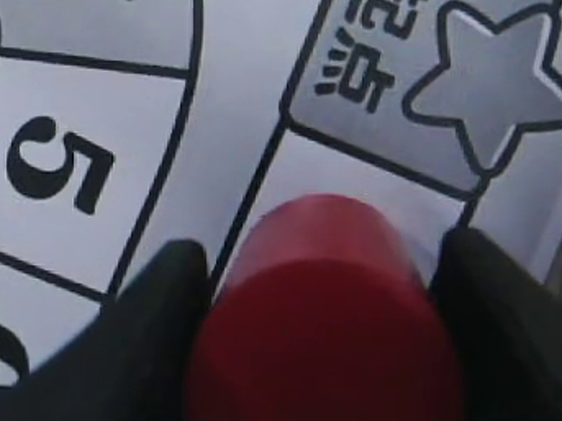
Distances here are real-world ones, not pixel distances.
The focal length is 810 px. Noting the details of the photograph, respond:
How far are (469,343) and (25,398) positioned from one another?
52 mm

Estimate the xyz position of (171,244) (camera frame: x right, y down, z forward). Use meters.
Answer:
(-0.015, 0.005, 0.112)

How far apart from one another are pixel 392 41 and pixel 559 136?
4.3 cm

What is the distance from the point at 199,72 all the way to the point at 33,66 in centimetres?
3.8

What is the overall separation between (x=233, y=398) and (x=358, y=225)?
0.036 m

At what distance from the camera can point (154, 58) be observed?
0.181m

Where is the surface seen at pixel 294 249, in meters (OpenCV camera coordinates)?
(0.002, 0.005, 0.105)

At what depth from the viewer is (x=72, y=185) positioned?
0.186 metres

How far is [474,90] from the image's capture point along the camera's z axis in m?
0.179

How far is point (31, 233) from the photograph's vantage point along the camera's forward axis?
0.188 meters

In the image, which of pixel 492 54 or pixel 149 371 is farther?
pixel 492 54

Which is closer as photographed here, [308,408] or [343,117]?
[308,408]

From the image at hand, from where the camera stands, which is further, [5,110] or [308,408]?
[5,110]

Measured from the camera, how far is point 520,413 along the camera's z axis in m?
0.083

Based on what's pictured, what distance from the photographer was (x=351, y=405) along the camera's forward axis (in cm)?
10.0

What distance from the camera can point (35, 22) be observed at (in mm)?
181

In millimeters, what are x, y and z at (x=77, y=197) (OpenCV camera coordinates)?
(-46, -3, 186)

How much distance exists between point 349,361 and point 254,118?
0.093 meters

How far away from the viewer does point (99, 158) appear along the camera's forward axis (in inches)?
7.28

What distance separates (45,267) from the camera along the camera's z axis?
7.42 inches
